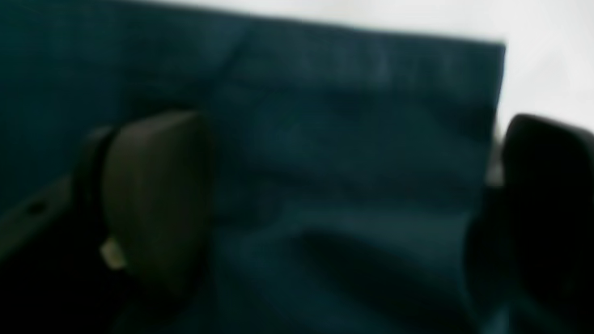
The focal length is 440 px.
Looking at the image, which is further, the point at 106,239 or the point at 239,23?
the point at 239,23

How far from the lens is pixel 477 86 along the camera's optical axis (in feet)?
0.351

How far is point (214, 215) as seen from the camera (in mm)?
107

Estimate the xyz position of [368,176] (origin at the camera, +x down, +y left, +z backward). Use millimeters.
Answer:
(2, -17, -102)

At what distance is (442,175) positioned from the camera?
0.100m

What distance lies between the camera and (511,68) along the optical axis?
129 millimetres

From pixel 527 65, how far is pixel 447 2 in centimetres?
3.1

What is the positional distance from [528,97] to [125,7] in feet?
0.384

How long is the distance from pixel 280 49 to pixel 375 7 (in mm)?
39

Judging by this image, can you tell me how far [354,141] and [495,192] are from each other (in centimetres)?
3.5

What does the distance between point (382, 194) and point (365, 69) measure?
1.18 inches

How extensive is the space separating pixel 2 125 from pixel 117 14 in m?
0.039

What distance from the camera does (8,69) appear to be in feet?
0.381

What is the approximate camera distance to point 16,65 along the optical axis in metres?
0.116

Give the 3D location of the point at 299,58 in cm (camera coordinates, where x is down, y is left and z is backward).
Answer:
(-2.6, -0.1, -10.6)

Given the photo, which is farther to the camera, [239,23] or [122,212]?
[239,23]

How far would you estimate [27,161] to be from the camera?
0.383 feet

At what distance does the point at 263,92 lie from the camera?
107 millimetres

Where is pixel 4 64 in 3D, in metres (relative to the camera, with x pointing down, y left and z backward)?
(-0.025, 0.069, -0.116)

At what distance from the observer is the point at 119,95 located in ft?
0.373
